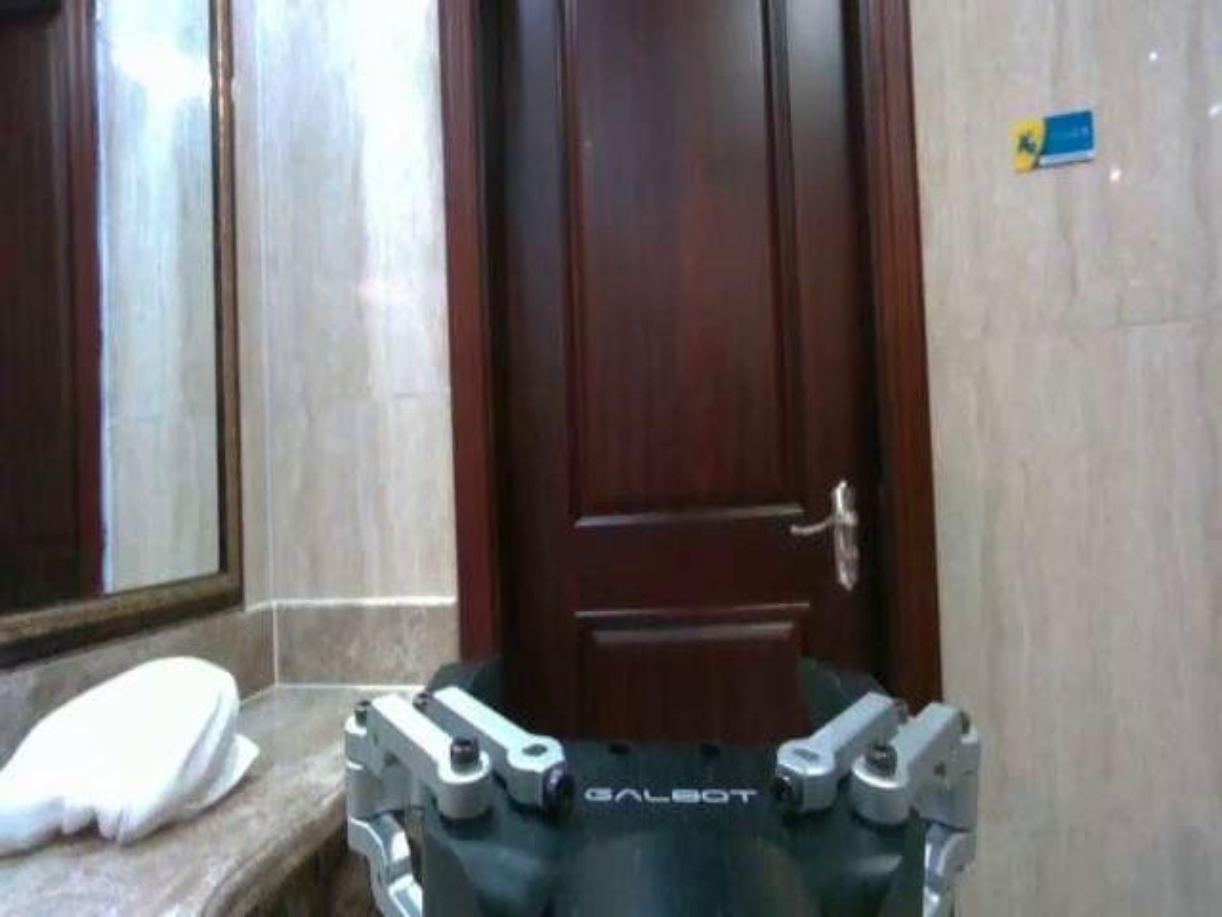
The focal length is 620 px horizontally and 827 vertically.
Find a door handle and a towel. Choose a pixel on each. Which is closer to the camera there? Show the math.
Door handle: pixel (842, 520), depth: about 109.2 cm
Towel: pixel (146, 749), depth: about 67.2 cm
Comparison: 67.2 < 109.2
Closer: towel
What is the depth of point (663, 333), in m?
1.159
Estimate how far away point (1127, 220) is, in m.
0.972
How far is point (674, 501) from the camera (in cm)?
115.5
